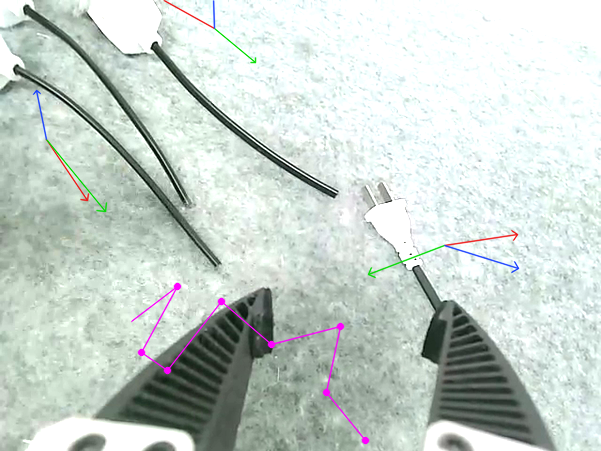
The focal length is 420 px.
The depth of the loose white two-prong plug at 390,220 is 0.235 meters.
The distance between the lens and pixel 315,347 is 0.193 meters.
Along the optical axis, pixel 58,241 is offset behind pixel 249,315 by 0.062 meters.
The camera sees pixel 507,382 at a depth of 0.097 meters.
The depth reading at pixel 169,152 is 0.217 meters.
